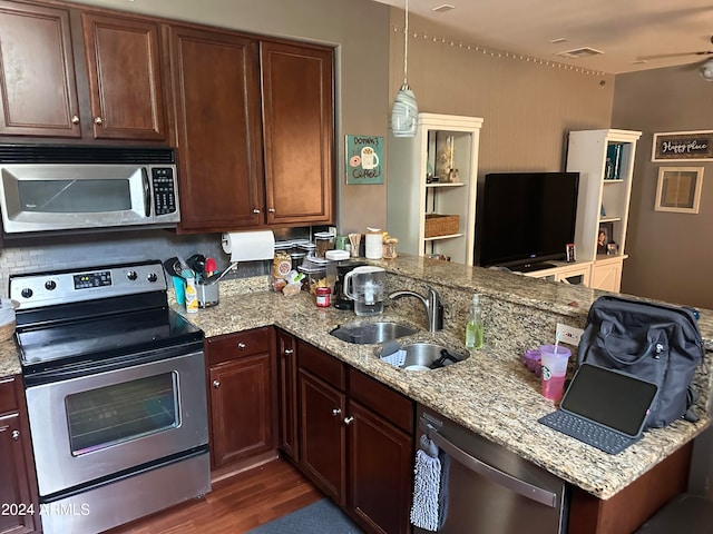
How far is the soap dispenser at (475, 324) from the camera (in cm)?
209.0
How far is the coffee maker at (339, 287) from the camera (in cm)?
273.0
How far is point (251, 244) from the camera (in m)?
2.715
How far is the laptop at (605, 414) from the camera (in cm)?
144.5
